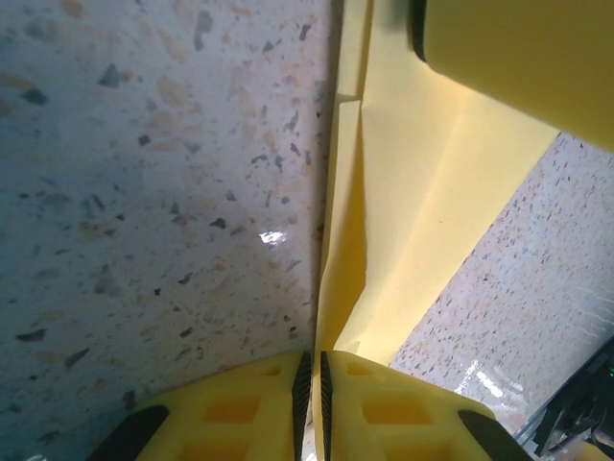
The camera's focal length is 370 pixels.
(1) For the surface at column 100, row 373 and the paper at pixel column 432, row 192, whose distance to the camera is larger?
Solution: The paper at pixel column 432, row 192 lies farther out.
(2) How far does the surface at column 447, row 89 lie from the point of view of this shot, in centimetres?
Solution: Estimated at 8.4 centimetres.
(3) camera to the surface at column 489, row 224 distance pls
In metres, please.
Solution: Roughly 0.124 metres.
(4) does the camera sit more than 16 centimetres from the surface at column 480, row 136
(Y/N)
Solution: N
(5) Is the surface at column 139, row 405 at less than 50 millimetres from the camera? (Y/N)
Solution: N
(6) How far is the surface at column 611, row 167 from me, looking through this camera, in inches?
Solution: Maybe 7.3 inches.
